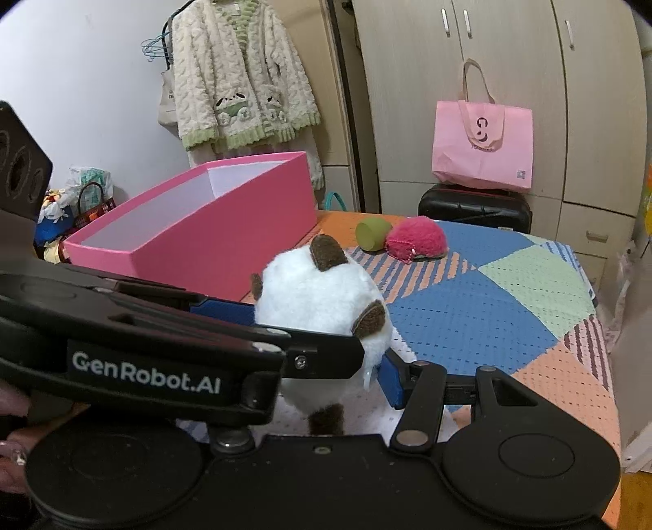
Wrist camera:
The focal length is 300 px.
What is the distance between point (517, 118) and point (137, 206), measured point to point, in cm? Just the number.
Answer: 95.9
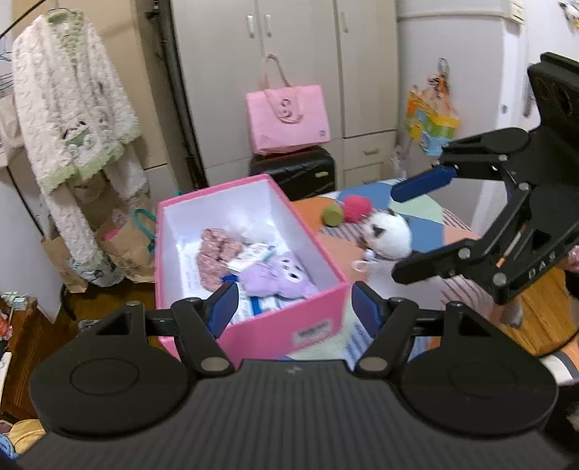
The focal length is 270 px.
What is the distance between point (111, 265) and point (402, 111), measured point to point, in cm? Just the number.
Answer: 164.8
